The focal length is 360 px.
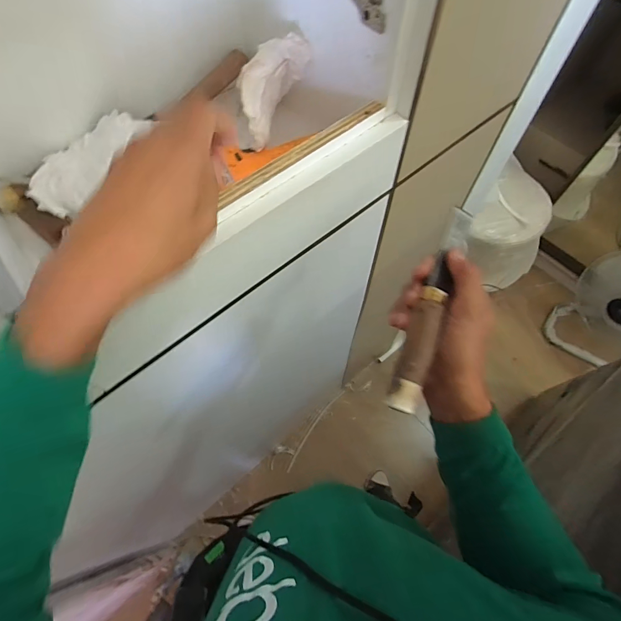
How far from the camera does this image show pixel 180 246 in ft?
0.758

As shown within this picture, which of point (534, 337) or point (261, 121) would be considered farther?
point (534, 337)

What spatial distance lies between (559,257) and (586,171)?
1.207 feet

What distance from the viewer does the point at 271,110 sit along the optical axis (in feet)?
1.475

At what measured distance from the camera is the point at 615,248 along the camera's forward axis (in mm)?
1549

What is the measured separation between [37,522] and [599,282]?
183.1cm

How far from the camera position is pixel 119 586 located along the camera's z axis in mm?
1027

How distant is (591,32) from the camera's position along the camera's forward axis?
1263mm

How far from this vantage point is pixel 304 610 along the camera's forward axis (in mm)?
266

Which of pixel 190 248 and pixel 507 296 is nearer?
pixel 190 248

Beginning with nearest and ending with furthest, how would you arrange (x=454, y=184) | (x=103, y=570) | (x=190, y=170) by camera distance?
(x=190, y=170)
(x=454, y=184)
(x=103, y=570)

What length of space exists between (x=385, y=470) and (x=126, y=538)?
90.8 centimetres

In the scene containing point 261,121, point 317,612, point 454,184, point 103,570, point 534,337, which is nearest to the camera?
point 317,612

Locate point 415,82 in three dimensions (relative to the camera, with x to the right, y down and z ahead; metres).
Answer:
(0.109, -0.237, 0.372)

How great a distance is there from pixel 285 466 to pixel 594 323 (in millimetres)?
1416

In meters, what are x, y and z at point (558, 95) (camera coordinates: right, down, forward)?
(1.039, -0.902, 1.500)

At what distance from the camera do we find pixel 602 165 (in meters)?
1.463

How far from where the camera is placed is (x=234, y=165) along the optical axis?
0.431 metres

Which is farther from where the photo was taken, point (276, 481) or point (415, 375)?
point (276, 481)

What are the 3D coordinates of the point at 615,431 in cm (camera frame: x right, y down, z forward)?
(57.8, 22.9, 68.0)

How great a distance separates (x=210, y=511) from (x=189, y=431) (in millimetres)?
950

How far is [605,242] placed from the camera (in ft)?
5.242

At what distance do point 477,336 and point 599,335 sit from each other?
1.631m
